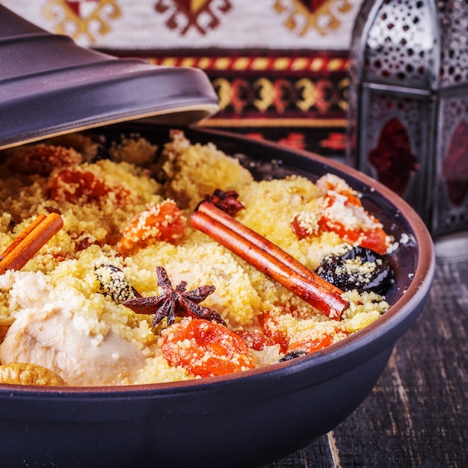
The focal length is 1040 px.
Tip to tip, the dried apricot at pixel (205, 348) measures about 3 centimeters.
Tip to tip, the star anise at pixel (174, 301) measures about 4 centimeters.
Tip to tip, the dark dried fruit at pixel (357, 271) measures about 3 centimeters.
